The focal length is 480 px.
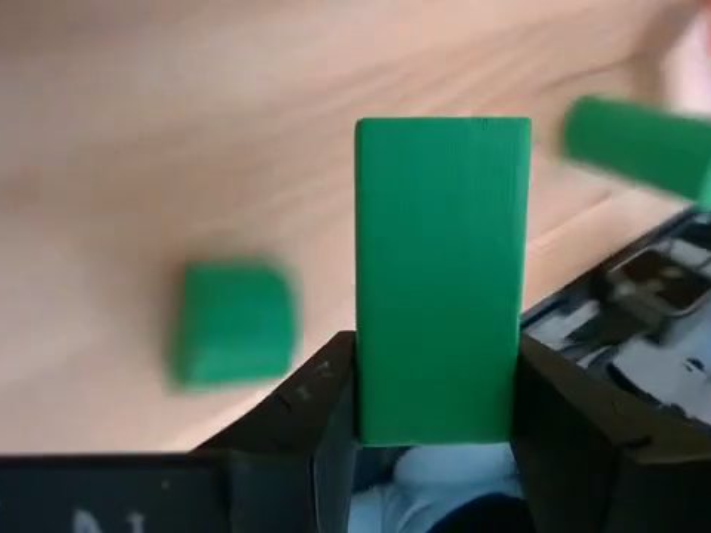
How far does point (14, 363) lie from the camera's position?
4.81 inches

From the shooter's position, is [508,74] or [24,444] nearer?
[24,444]

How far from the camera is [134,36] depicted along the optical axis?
0.105m

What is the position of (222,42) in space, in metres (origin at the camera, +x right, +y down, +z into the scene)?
(-0.031, -0.053, 0.114)

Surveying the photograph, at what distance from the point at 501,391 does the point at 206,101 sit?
0.310 feet

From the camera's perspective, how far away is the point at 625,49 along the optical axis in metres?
0.198

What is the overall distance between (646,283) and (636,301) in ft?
0.040

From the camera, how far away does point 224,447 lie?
5.7 cm

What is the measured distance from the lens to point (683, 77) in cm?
20.9

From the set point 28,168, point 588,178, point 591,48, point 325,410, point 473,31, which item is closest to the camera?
point 325,410

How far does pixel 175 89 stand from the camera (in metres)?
0.114

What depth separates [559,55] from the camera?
177 mm

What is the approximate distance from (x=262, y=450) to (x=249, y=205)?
0.299ft

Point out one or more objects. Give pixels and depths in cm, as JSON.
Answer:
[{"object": "green bar block", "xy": [437, 267], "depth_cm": 8.4}, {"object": "green cube", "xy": [234, 319], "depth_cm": 13.3}]

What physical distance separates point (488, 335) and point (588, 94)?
15.9 cm

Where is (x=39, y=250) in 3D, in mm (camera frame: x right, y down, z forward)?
(-73, -4, 114)

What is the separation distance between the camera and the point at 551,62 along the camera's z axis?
0.177 m
